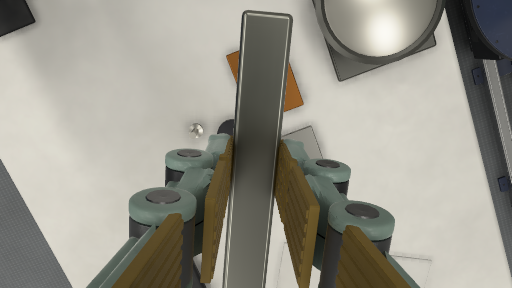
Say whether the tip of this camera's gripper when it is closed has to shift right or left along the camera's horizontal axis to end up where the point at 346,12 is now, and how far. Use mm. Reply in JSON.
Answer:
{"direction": "right", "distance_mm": 141}

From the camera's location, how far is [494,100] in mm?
1422

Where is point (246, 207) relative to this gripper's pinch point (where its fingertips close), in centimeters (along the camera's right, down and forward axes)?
(-0.5, 1.8, 2.1)

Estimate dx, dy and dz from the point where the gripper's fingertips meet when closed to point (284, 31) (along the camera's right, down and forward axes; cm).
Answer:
(1.5, -7.4, -0.3)

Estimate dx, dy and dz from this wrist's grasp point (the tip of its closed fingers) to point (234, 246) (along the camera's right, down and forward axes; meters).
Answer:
(-0.012, 0.042, 0.027)

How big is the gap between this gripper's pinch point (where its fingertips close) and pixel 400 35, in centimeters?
51.4

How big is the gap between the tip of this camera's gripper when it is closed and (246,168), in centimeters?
1.6

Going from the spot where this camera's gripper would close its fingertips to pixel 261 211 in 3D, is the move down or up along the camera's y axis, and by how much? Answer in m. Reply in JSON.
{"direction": "down", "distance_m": 0.020}

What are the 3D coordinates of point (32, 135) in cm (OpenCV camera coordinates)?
(-40.8, -1.6, 71.8)

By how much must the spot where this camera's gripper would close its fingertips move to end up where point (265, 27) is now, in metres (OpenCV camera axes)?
(0.005, -0.076, -0.004)

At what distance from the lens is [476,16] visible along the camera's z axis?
3.736 ft

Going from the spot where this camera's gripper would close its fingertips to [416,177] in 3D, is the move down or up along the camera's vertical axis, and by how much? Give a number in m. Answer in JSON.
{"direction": "down", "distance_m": 0.046}

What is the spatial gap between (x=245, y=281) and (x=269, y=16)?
0.492ft

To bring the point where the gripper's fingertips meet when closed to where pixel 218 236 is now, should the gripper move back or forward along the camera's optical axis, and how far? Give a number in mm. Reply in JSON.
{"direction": "back", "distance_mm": 49}

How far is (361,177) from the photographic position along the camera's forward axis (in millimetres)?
746

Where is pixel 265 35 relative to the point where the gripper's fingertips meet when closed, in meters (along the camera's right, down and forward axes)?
(0.005, -0.072, -0.003)

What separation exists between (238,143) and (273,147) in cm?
1.9

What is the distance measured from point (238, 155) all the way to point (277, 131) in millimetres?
25

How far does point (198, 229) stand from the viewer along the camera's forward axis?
0.481ft

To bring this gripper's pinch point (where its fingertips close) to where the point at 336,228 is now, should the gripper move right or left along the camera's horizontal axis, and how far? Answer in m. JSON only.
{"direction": "right", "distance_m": 0.026}
